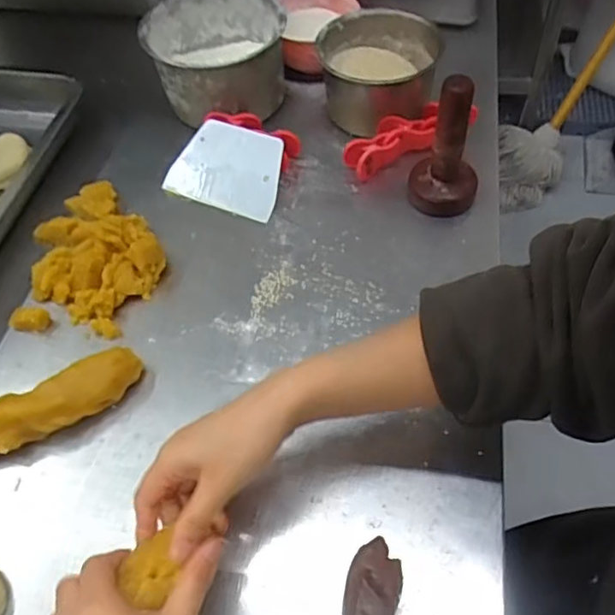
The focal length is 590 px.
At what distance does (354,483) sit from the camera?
44.1 cm

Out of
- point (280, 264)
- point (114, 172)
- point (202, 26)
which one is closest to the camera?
point (280, 264)

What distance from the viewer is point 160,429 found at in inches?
19.11

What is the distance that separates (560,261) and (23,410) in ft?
1.31

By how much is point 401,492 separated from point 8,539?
11.73 inches

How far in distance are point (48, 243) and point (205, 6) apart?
1.093ft

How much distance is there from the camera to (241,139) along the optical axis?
63.8 cm

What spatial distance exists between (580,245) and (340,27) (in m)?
0.46

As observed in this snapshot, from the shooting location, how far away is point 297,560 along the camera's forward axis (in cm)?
41.5

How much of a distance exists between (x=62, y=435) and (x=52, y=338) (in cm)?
10.9

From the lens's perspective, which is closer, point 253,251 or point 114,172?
point 253,251

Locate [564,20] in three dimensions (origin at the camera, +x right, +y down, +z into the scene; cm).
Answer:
(81.8, -90.2, 193.2)

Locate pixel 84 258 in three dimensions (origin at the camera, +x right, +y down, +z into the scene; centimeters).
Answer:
(-20.3, -4.3, 56.1)

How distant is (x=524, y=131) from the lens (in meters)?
1.77

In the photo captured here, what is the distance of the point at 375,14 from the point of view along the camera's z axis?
0.70 metres

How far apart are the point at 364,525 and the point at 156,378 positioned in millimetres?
215

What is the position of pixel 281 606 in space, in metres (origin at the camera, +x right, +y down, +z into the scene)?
(-0.018, 0.208, 0.397)

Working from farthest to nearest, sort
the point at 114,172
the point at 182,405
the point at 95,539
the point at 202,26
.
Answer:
1. the point at 202,26
2. the point at 114,172
3. the point at 182,405
4. the point at 95,539

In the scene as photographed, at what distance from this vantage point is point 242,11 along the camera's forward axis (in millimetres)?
728

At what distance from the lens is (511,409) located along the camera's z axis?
1.206 ft

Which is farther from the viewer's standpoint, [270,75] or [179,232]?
[270,75]

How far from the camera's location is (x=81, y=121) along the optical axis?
694 mm
